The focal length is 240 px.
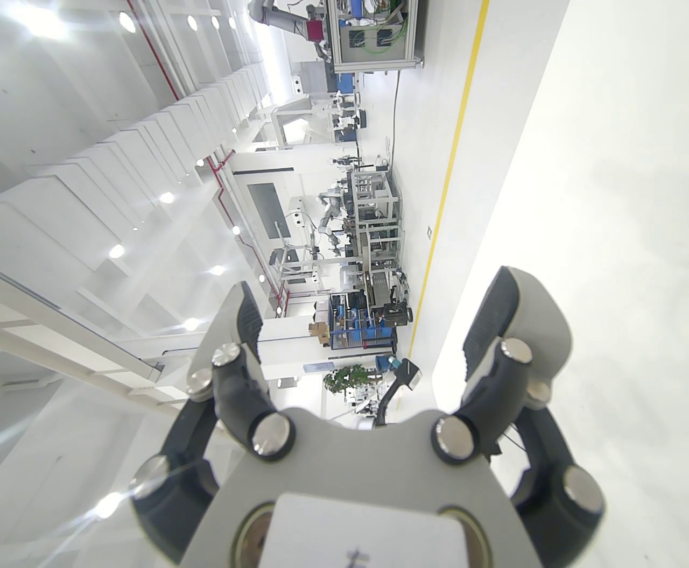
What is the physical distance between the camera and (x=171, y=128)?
3187mm

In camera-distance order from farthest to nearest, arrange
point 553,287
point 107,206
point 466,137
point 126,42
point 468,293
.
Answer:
point 126,42 > point 107,206 > point 466,137 > point 468,293 > point 553,287

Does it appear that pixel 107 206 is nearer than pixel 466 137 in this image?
No

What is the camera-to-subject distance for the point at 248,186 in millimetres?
5868

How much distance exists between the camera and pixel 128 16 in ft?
9.90

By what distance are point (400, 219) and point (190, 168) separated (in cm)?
331.4

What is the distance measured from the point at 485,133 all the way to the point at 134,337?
204.80 inches

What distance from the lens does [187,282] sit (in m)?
4.45

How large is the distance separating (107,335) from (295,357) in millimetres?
3189

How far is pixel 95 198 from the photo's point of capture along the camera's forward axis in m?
2.36

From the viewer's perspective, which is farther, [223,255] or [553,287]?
[223,255]

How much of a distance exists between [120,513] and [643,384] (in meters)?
6.24

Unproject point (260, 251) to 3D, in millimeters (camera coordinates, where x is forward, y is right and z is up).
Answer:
(6384, -2792, 374)

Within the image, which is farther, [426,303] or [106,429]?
[106,429]

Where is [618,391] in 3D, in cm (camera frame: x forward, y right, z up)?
(21.1, 22.4, -11.2)

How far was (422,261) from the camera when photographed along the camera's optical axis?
10.588 feet

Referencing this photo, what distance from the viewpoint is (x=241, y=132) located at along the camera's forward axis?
221.62 inches

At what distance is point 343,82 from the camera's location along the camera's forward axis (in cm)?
520.9

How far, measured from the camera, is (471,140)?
5.819ft

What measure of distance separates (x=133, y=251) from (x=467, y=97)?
4560 mm

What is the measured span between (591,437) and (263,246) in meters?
6.96

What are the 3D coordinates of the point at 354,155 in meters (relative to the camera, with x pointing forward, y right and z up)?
(5.708, -0.260, 2.623)

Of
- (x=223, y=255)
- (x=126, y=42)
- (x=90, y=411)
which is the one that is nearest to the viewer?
(x=126, y=42)
